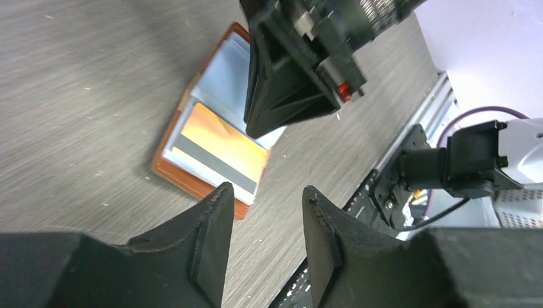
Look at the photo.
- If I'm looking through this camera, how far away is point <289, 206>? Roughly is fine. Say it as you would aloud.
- thirty centimetres
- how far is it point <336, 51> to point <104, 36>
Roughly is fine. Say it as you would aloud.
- eighteen centimetres
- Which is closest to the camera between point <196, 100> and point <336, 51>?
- point <336, 51>
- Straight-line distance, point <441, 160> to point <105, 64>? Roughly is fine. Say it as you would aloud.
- forty-one centimetres
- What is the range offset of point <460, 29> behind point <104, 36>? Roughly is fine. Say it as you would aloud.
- thirty-four centimetres
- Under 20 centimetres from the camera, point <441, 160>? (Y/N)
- N
